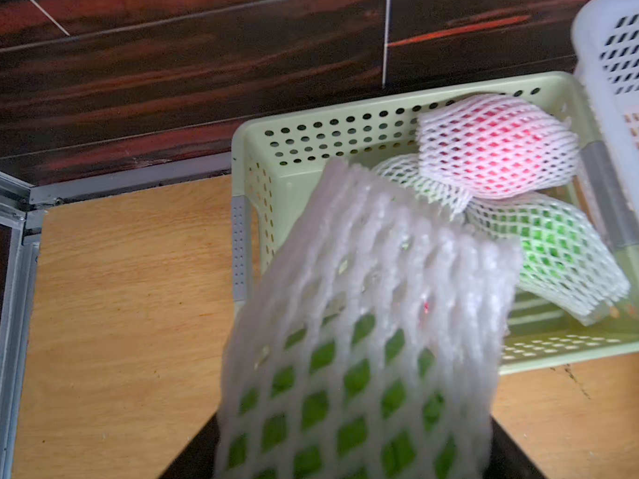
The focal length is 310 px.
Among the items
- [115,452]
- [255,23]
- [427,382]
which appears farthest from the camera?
[115,452]

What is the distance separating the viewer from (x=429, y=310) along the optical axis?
2.53 inches

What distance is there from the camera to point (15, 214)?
39.8 centimetres

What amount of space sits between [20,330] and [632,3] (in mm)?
637

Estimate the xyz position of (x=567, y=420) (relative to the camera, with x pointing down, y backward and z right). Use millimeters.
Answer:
(145, -252, 213)

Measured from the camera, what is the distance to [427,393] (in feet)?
0.197

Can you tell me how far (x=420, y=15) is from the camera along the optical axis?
23.5cm

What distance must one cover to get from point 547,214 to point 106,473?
428mm

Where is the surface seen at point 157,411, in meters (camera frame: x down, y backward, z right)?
(0.150, -0.305, -0.149)

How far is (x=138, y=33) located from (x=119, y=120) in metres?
0.111

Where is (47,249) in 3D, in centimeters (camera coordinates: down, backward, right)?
(1.0, -36.4, -29.2)

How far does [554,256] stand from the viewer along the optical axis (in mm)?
215

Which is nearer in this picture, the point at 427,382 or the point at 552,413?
the point at 427,382

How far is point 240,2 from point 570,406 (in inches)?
15.44

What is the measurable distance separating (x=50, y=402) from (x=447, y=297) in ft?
1.326

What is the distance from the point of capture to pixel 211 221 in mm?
344

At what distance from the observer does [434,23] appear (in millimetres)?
242

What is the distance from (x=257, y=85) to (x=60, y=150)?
0.228 meters

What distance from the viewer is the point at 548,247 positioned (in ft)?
0.711

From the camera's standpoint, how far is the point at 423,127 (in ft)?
0.784

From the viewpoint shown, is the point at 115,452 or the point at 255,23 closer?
the point at 255,23

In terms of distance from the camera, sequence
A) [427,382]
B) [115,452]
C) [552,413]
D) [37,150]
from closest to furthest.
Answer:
[427,382]
[552,413]
[115,452]
[37,150]

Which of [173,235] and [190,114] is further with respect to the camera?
[173,235]
